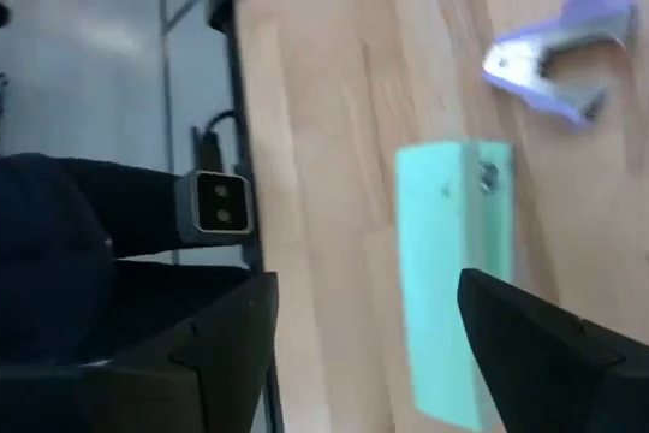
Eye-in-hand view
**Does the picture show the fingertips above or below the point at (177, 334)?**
above

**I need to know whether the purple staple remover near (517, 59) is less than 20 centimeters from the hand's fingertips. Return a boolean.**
true

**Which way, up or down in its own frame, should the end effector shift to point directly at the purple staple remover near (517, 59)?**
up

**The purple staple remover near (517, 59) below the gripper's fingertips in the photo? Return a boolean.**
false

